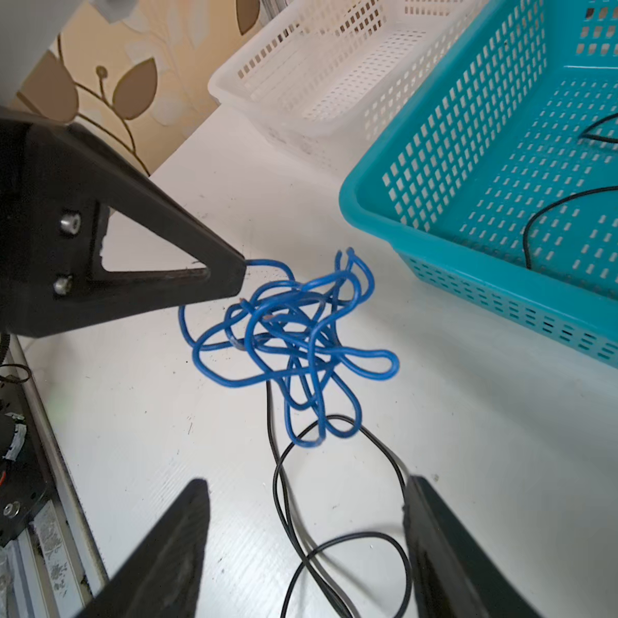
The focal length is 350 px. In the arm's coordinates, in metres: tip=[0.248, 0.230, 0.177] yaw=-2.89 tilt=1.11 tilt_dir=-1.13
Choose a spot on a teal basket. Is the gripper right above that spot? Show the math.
Teal basket: at (481, 151)
Going straight down, the gripper lands at: (395, 535)
Offset right in the picture: about 0.128 m
Offset up in the picture: about 0.291 m
Picture right, in the arm's axes = (cos(yaw), sin(yaw)) = (cos(-2.89), sin(-2.89)) = (-0.969, -0.249)
Picture up, in the arm's axes = (-sin(yaw), cos(yaw)) = (0.249, -0.969)
Move = offset right * picture right + offset up * picture up = 0.128 * (-0.969, -0.249) + 0.291 * (0.249, -0.969) = (-0.052, -0.314) m
New position = tip + move = (0.248, 0.230) + (-0.052, -0.314) = (0.196, -0.084) m
Length of the move = sqrt((-0.052)^2 + (-0.314)^2) = 0.318 m
Lined up (within 0.02 m)? 0.318 >= 0.02, so no
